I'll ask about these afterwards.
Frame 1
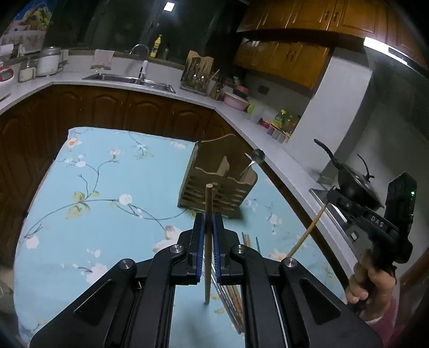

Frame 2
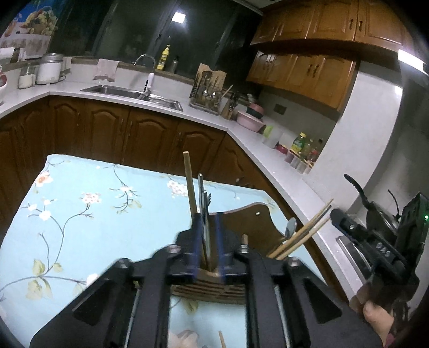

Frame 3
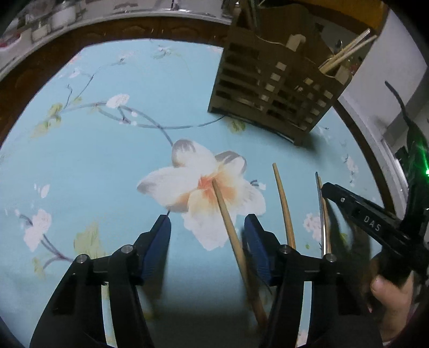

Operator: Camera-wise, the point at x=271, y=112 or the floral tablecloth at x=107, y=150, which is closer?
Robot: the floral tablecloth at x=107, y=150
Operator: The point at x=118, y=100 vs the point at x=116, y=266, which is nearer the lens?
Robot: the point at x=116, y=266
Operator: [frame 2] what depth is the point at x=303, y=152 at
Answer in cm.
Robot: 107.4 centimeters
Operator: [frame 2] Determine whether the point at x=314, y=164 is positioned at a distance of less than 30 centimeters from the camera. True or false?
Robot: false
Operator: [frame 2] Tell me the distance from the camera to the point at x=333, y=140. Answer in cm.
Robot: 69.4 centimeters
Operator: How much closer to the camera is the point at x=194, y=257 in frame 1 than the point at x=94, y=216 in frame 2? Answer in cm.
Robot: 20.3 centimeters
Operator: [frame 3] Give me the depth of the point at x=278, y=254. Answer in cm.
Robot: 7.4 centimeters
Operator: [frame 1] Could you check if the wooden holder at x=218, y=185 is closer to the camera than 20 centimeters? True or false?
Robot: false
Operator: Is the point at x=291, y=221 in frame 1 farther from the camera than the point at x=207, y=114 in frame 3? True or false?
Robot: true
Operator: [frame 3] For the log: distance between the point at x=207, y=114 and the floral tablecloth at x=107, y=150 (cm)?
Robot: 12.6 centimeters
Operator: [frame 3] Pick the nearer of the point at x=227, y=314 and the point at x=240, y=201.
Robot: the point at x=227, y=314
